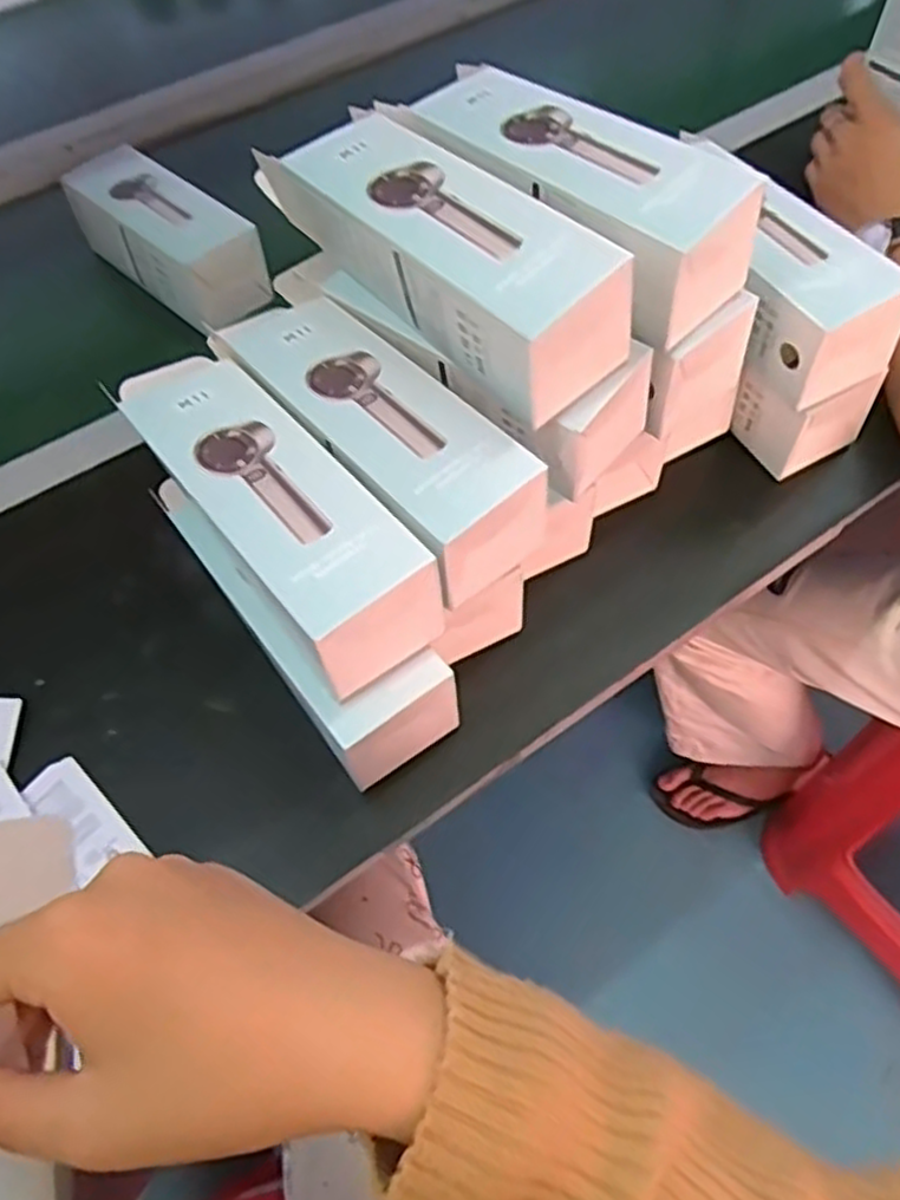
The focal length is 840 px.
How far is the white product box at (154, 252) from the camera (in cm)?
61.4
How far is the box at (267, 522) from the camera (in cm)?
38.3
